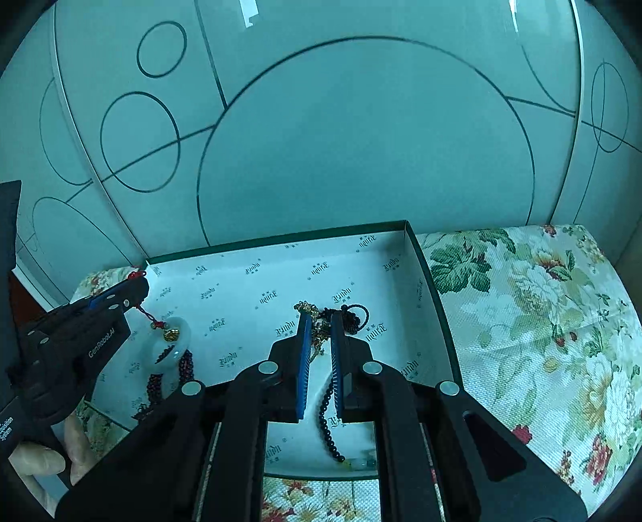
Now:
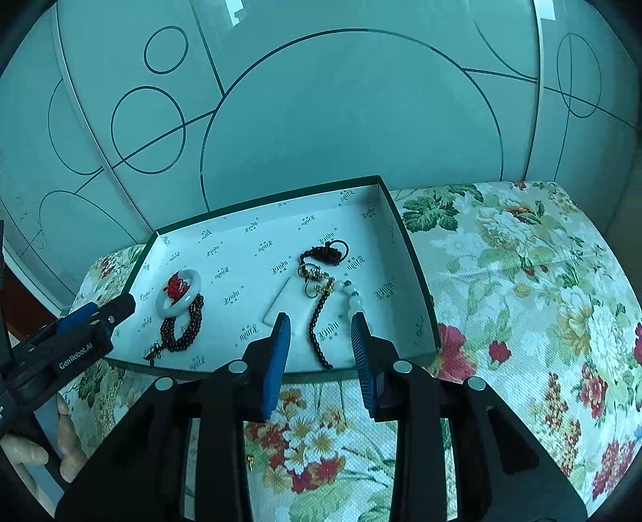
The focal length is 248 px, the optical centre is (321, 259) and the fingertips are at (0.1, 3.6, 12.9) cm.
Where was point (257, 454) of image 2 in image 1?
out of view
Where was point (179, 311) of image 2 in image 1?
[167, 367]
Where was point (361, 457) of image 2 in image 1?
out of view
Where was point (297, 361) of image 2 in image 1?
[304, 449]
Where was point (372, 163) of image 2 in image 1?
[396, 200]
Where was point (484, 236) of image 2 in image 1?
[518, 299]
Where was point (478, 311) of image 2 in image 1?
[506, 393]
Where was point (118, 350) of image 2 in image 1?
[104, 397]
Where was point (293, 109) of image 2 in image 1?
[307, 130]
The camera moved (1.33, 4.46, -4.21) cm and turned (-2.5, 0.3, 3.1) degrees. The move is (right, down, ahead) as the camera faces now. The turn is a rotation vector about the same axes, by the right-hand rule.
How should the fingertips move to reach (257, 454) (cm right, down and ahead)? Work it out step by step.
Match in image 1: out of view, so can't triangulate
Depth ≈ 13.4 cm
Right of the camera ≈ -4.7 cm
Down from the camera ≈ 14.2 cm
From the fingertips = (right, down, depth) - fingertips = (-4.7, 14.2, 13.4) - (0.1, 3.6, 12.9) = (-4.8, 10.6, 0.5) cm
Would the fingertips close on that exact spot? no
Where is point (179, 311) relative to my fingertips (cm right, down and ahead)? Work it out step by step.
Match in image 1: (167, 367)
Lens distortion: too large to triangulate
Depth ≈ 22.5 cm
Right of the camera ≈ -14.8 cm
Down from the camera ≈ 5.5 cm
From the fingertips = (right, down, depth) - fingertips = (-14.8, 5.5, 22.5) - (0.1, 3.6, 12.9) = (-14.9, 1.9, 9.6) cm
Would the fingertips close on that exact spot? no
